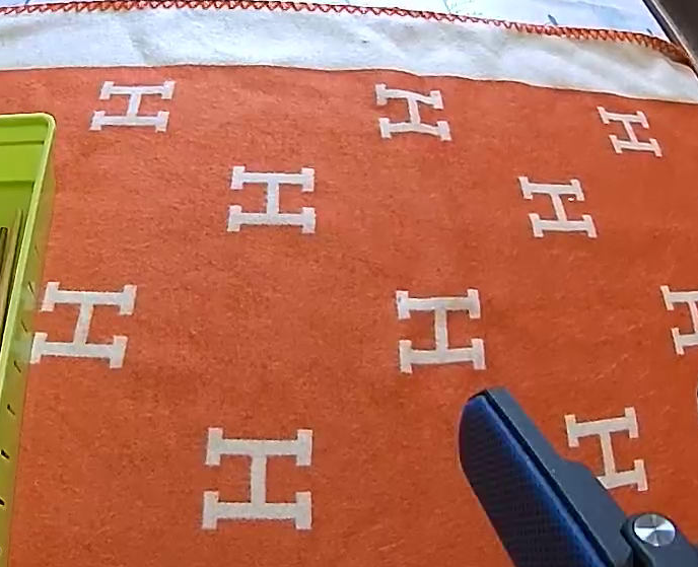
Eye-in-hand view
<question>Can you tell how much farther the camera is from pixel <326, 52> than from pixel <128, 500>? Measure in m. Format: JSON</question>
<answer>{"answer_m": 0.161}</answer>
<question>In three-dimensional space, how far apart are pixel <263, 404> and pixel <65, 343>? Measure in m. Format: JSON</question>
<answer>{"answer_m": 0.097}</answer>
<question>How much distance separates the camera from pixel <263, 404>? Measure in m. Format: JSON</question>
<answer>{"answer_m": 0.276}</answer>
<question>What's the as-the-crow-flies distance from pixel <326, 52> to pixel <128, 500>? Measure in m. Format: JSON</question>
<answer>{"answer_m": 0.307}</answer>
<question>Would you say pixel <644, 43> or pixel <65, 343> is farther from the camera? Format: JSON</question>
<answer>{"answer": "pixel <644, 43>"}</answer>
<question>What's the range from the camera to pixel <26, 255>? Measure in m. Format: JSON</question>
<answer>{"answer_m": 0.239}</answer>
